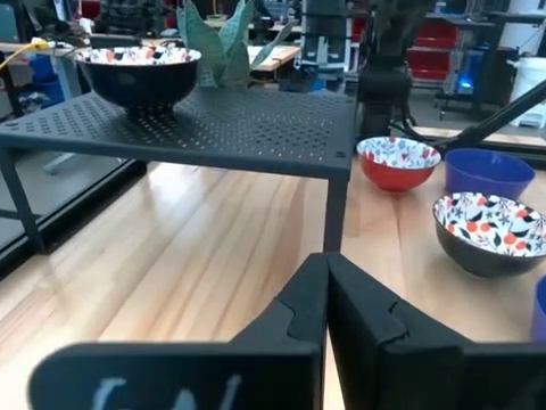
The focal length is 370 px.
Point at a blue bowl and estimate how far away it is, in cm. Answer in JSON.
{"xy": [481, 166], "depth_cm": 54.4}
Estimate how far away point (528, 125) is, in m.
3.482
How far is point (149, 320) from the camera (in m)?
0.315
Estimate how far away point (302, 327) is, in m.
0.064
